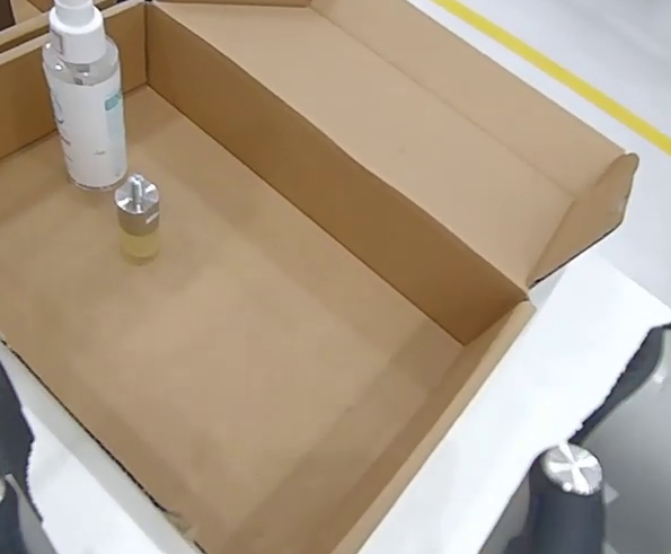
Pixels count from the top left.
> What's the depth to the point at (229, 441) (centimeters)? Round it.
29 cm
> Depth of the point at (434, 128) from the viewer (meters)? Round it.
0.44 m
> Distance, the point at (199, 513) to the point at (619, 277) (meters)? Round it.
0.37 m
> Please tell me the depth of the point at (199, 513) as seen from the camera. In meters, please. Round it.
0.27 m
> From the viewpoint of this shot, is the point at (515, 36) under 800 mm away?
no
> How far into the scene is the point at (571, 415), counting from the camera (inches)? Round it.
14 in
